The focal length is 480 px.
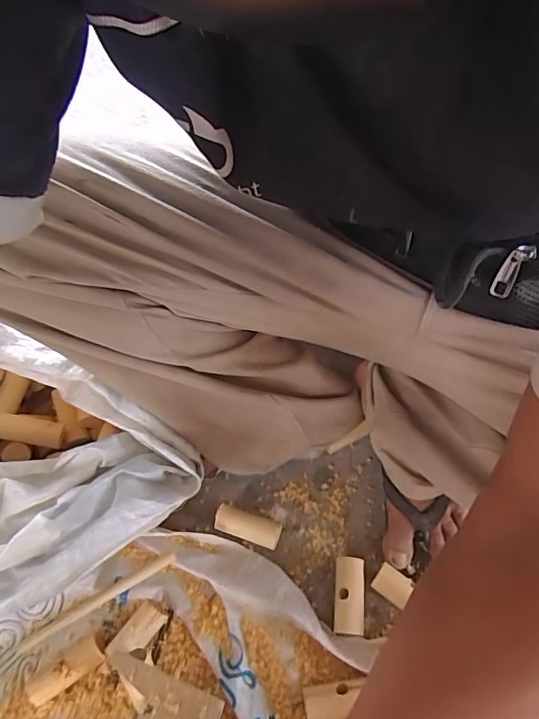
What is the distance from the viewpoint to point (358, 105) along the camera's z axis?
0.712ft

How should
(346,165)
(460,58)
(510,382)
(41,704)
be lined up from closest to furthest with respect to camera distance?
(460,58)
(346,165)
(510,382)
(41,704)

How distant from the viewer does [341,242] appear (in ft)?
1.215

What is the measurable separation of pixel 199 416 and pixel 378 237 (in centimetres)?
26.3

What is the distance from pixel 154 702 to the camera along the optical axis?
390 millimetres

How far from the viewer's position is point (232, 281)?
374mm

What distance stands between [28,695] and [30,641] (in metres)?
0.056

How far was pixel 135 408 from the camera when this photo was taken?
1.655ft

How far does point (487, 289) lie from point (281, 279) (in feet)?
0.482

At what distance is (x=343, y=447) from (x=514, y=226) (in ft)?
1.319

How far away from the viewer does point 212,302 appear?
38.7 centimetres

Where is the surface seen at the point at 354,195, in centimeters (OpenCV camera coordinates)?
(4.8, -9.2, 27.0)

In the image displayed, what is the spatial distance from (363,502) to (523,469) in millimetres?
392

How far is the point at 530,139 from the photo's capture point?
0.601 ft

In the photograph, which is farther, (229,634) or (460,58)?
(229,634)

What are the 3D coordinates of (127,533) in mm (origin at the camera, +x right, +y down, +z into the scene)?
(-133, 164, 452)

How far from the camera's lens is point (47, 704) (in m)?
0.481

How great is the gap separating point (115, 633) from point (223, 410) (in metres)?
0.274

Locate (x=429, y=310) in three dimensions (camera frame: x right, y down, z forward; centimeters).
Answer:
(12.2, -3.7, 36.8)

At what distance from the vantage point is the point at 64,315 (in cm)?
37.5

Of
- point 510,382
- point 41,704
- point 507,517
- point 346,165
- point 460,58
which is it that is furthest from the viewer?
point 41,704

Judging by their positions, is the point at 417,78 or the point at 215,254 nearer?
the point at 417,78

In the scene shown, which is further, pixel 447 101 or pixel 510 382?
pixel 510 382
